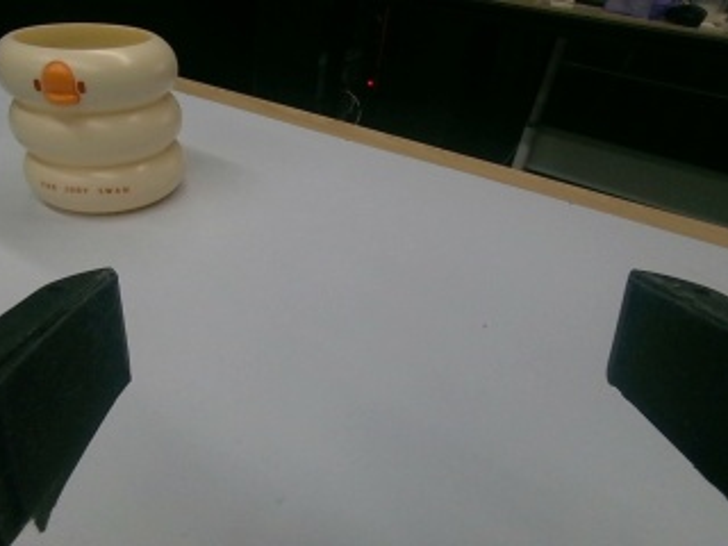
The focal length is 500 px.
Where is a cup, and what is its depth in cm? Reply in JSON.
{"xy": [85, 73], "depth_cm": 26.1}
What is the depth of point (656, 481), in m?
0.187
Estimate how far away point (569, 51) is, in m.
1.386
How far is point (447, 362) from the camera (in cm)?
23.0
